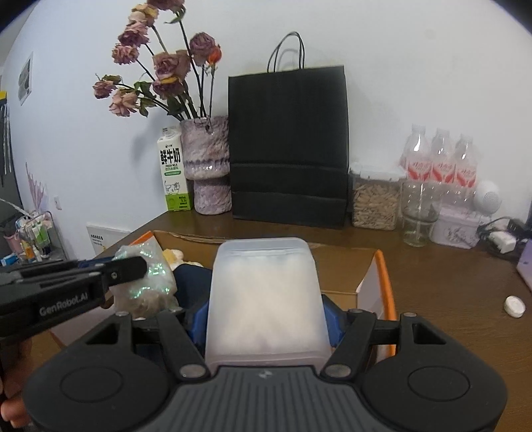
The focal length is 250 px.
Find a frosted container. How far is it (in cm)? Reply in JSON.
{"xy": [266, 315], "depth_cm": 9.6}
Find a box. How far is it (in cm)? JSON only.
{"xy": [353, 278], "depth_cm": 30.0}
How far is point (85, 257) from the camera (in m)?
1.26
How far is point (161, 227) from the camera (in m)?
0.57
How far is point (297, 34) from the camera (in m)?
0.41
